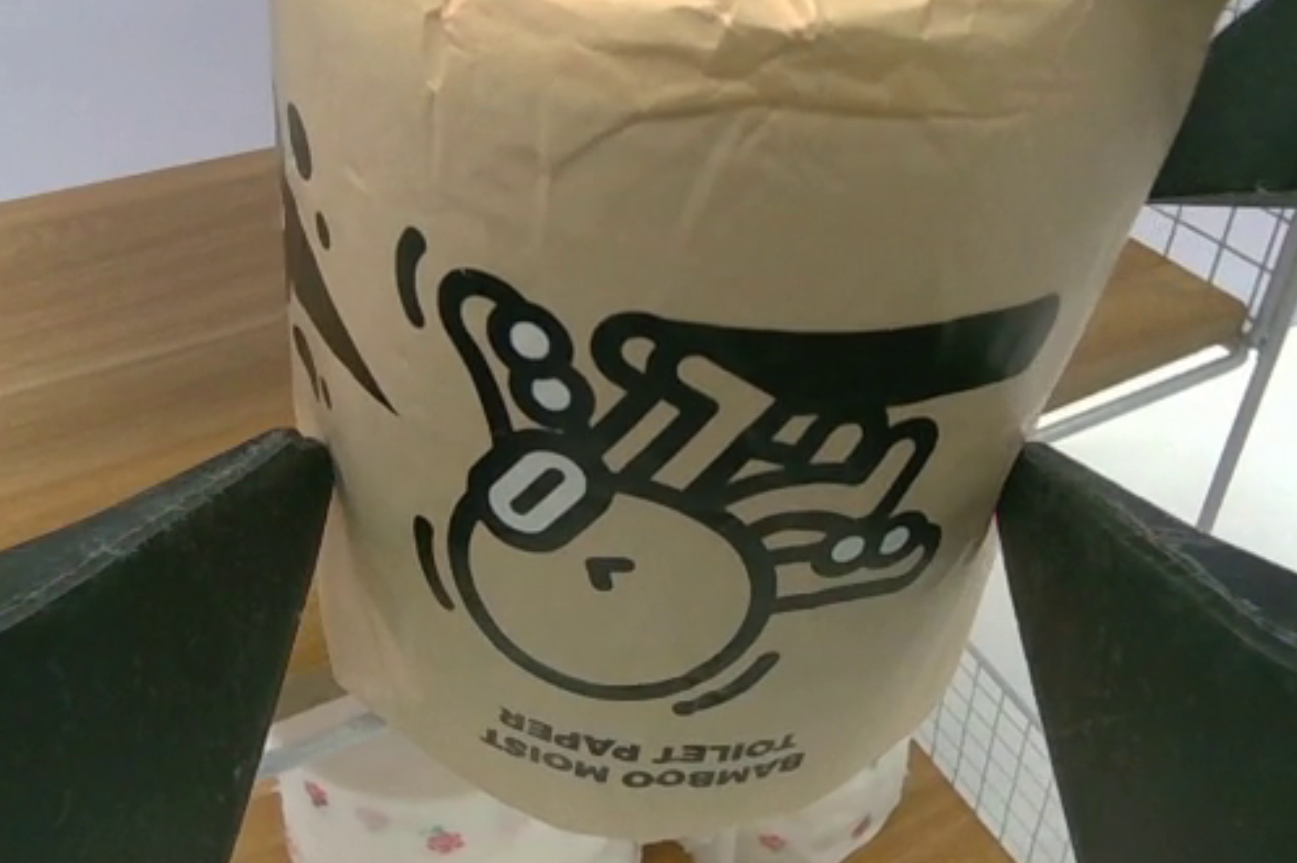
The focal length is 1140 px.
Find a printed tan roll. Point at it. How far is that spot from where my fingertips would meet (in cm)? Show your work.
Where the fingertips would meet: at (655, 462), depth ≈ 14.9 cm
Printed tan roll: at (728, 124), depth ≈ 8.6 cm
Ahead = object depth - fingertip depth = 8.6 - 14.9 = -6.3 cm
Right of the fingertips ≈ 0.8 cm
Down from the fingertips ≈ -3.3 cm
Distance = √(ahead² + right² + down²) = √((-6.3)² + 0.8² + (-3.3)²) = 7.2 cm
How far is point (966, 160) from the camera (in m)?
0.092
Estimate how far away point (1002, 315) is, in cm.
10.5
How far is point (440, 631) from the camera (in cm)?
12.7
